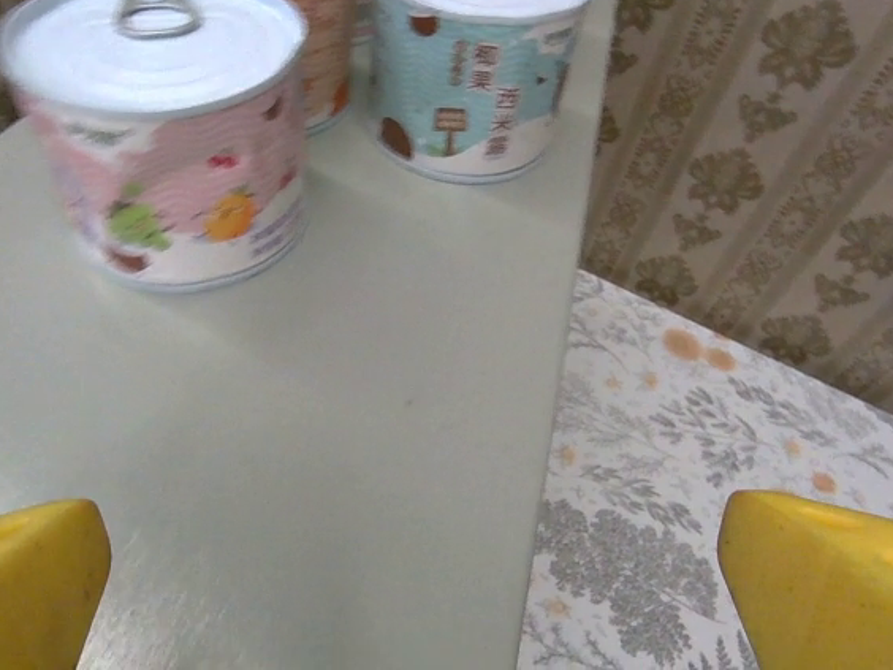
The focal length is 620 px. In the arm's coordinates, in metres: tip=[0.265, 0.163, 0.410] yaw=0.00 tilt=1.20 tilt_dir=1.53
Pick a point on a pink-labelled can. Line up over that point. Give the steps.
Pink-labelled can: at (154, 79)
Where the gripper would land: (390, 616)
Gap right in the image ≈ -0.063 m
Gap up in the image ≈ 0.101 m
Image right, in the arm's axes = (cos(yaw), sin(yaw)) = (cos(0.00), sin(0.00)) = (1.000, 0.000)
Image up, in the arm's axes = (-sin(yaw), cos(yaw)) = (0.000, 1.000)
Move = gap right * image right + gap up * image up = -0.063 * (1.000, 0.000) + 0.101 * (0.000, 1.000) = (-0.063, 0.101) m
Target = tip + move = (0.265, 0.163) + (-0.063, 0.101) = (0.202, 0.264) m
Length of the move = sqrt((-0.063)^2 + 0.101^2) = 0.119 m
Lined up already (within 0.02 m)? 0.119 >= 0.02, so no
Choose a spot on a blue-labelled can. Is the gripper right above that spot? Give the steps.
Blue-labelled can: at (477, 8)
Where the gripper would land: (390, 616)
Gap right in the image ≈ 0.021 m
Gap up in the image ≈ 0.156 m
Image right, in the arm's axes = (cos(yaw), sin(yaw)) = (cos(0.00), sin(0.00)) = (1.000, 0.000)
Image up, in the arm's axes = (-sin(yaw), cos(yaw)) = (0.000, 1.000)
Move = gap right * image right + gap up * image up = 0.021 * (1.000, 0.000) + 0.156 * (0.000, 1.000) = (0.021, 0.156) m
Target = tip + move = (0.265, 0.163) + (0.021, 0.156) = (0.286, 0.319) m
Length of the move = sqrt(0.021^2 + 0.156^2) = 0.157 m
Lined up (within 0.02 m)? 0.157 >= 0.02, so no
